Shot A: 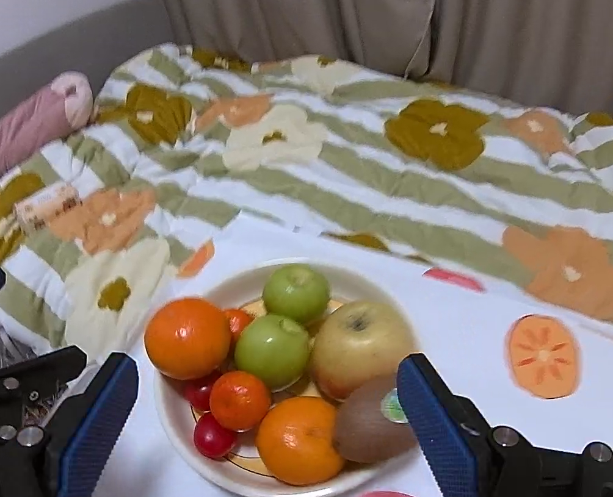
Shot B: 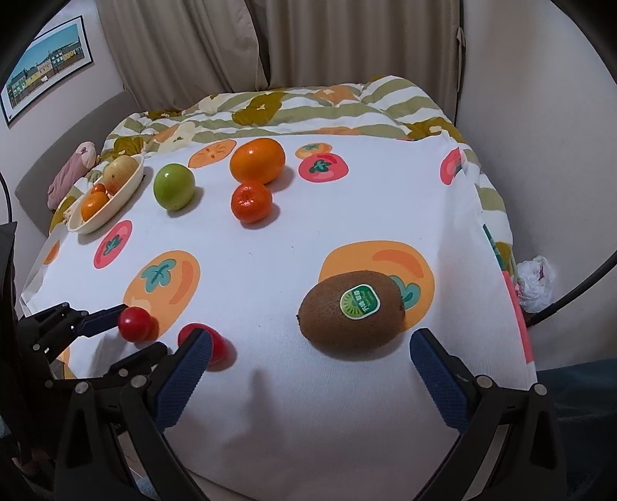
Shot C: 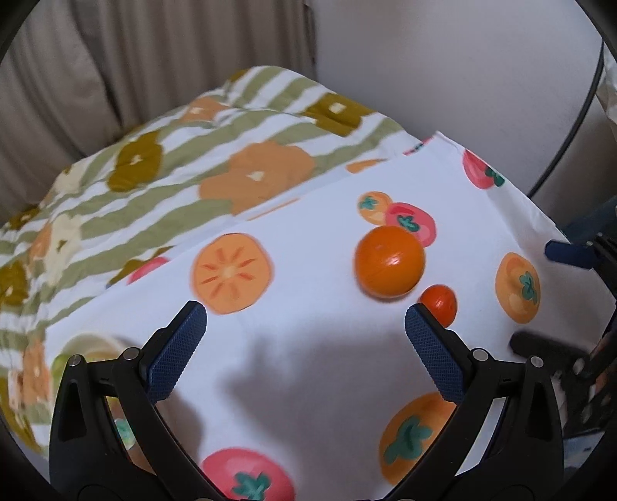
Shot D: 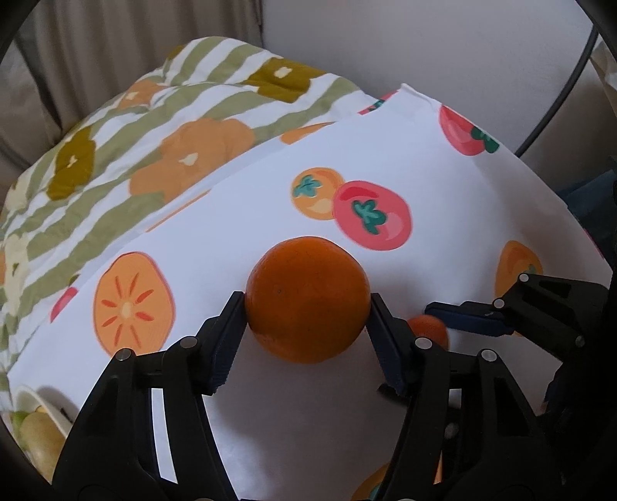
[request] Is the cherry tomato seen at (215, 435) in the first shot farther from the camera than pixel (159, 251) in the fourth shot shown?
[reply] yes
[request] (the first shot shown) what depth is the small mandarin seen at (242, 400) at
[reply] 8.3 inches
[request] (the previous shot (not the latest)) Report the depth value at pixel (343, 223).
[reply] 9.7 inches
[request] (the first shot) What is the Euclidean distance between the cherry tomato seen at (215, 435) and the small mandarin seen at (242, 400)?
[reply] 1.3 inches
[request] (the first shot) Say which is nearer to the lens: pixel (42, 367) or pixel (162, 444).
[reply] pixel (42, 367)
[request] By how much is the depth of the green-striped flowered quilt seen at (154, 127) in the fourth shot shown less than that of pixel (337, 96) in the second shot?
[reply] 15.5 inches
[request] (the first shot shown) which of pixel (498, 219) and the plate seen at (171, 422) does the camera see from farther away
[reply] pixel (498, 219)
